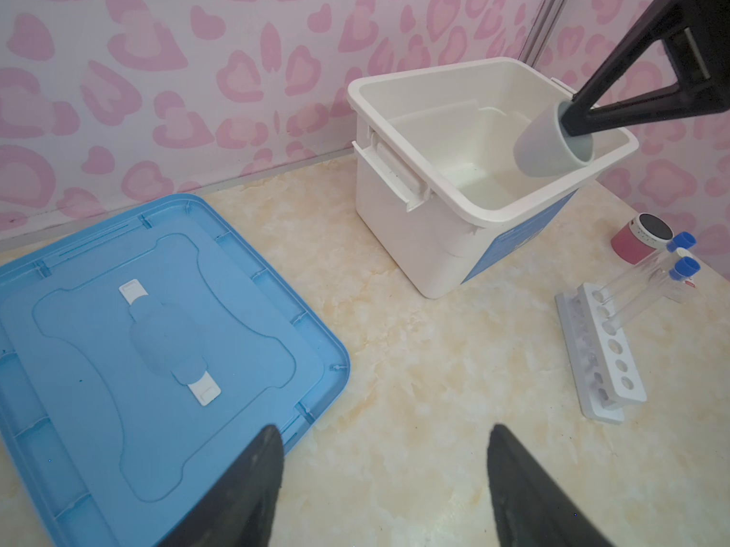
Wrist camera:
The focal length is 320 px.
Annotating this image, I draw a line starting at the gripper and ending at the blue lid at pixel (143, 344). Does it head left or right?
Left
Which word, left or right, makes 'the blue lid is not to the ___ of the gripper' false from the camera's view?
Left
